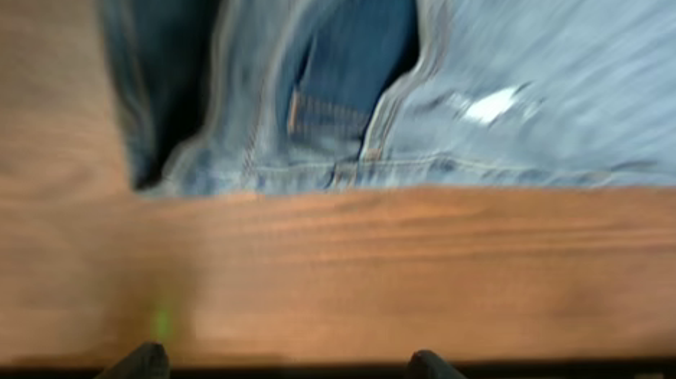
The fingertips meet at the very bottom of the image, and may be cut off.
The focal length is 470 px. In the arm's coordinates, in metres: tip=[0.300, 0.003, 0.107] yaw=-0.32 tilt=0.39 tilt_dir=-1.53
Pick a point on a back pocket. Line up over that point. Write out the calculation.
Back pocket: at (363, 48)
Where the gripper would land: (244, 62)
Gap right in the picture ~ 0.041 m
Gap up in the picture ~ 0.009 m
Picture right, in the arm's axes = (cos(yaw), sin(yaw)) = (cos(-0.32), sin(-0.32)) = (0.949, -0.315)
Picture up, in the arm's axes = (-sin(yaw), cos(yaw)) = (0.315, 0.949)
Move = gap right * picture right + gap up * picture up = 0.041 * (0.949, -0.315) + 0.009 * (0.315, 0.949) = (0.042, -0.004) m
New position = tip + move = (0.300, 0.003) + (0.042, -0.004) = (0.342, -0.001) m
Distance to move = sqrt(0.042**2 + (-0.004)**2) = 0.042 m
Lined up before moving (within 0.02 m)? 0.042 >= 0.02, so no
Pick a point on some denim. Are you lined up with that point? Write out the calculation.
Denim: at (332, 64)
Where the gripper would land: (244, 62)
Gap right in the picture ~ 0.030 m
Gap up in the picture ~ 0.005 m
Picture right, in the arm's axes = (cos(yaw), sin(yaw)) = (cos(-0.32), sin(-0.32)) = (0.949, -0.315)
Picture up, in the arm's axes = (-sin(yaw), cos(yaw)) = (0.315, 0.949)
Move = gap right * picture right + gap up * picture up = 0.030 * (0.949, -0.315) + 0.005 * (0.315, 0.949) = (0.030, -0.005) m
New position = tip + move = (0.300, 0.003) + (0.030, -0.005) = (0.330, -0.002) m
Distance to move = sqrt(0.030**2 + (-0.005)**2) = 0.030 m
Lined up (within 0.02 m)? 0.030 >= 0.02, so no
